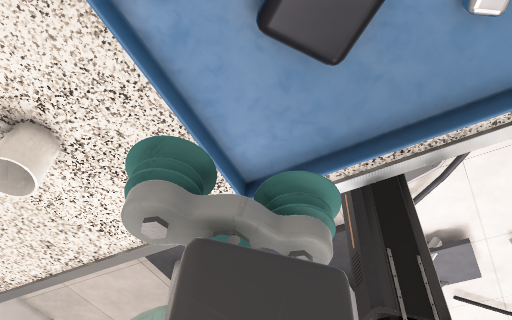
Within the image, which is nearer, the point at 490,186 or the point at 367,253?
the point at 367,253

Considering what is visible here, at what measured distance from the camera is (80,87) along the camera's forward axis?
2.147ft

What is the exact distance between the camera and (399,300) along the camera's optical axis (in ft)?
3.324

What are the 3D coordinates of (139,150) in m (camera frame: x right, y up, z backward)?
(-0.040, 0.003, -0.142)

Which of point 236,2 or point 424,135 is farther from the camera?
point 424,135

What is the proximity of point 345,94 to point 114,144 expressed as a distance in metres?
0.399

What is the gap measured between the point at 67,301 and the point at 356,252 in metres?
2.330

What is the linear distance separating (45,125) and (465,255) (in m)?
2.045

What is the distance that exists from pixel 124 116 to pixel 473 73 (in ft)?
1.757

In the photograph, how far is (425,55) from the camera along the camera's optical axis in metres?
0.582

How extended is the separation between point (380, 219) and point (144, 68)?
2.867 ft

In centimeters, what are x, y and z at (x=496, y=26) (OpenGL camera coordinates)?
(31.6, 17.6, -55.1)

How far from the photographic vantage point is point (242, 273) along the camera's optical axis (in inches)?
2.83

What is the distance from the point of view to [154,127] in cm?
69.8

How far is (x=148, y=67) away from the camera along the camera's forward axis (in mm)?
583

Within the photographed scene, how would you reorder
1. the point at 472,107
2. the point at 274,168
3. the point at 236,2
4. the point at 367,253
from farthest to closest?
the point at 367,253, the point at 274,168, the point at 472,107, the point at 236,2

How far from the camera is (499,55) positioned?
0.577 meters

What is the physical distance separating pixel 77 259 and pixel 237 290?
3.255 feet

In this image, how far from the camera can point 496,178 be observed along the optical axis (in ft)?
6.236

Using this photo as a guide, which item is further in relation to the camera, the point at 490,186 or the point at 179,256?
the point at 179,256

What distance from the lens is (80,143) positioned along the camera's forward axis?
2.390 ft

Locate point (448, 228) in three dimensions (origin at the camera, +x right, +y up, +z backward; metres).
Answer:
(0.981, -0.349, -2.134)

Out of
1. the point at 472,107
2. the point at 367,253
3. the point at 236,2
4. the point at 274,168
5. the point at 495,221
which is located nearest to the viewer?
the point at 236,2
